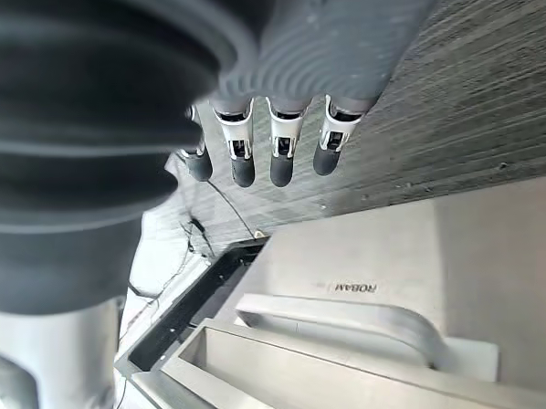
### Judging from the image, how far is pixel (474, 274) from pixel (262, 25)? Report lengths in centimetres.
About 24.6 cm apart.

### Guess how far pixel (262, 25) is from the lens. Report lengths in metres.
Depth: 0.064 m.

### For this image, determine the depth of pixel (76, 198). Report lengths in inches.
It's 2.1 in away.

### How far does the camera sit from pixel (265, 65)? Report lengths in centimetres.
Looks like 8.0 cm.

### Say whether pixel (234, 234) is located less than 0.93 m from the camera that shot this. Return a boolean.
False

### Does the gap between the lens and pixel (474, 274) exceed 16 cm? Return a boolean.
True

